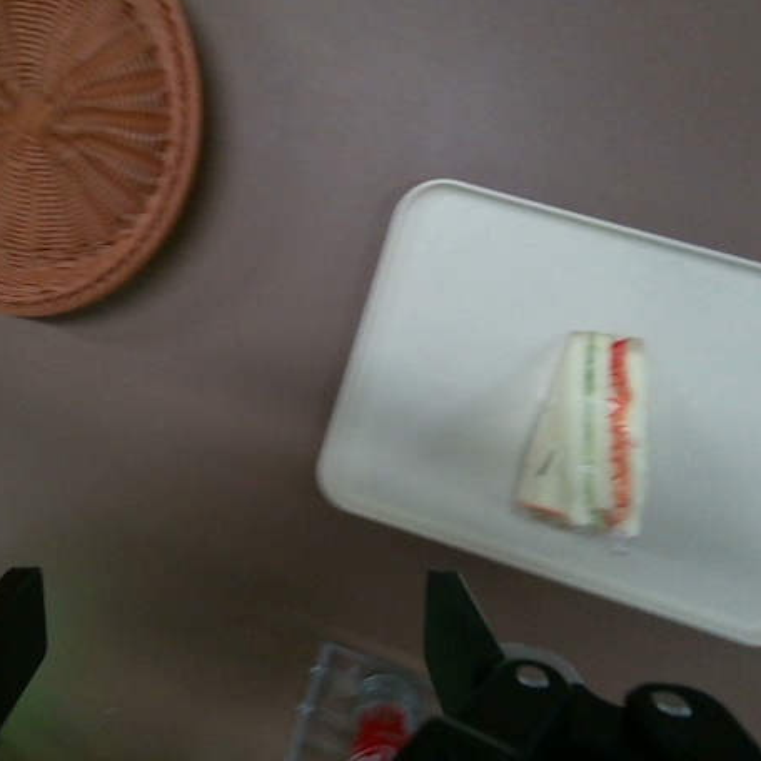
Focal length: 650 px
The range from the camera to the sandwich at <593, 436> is 47 cm.
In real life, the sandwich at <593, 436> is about 14 cm long.
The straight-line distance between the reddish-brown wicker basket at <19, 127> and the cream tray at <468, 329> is 38 cm.
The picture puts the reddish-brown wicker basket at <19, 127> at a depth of 51 cm.
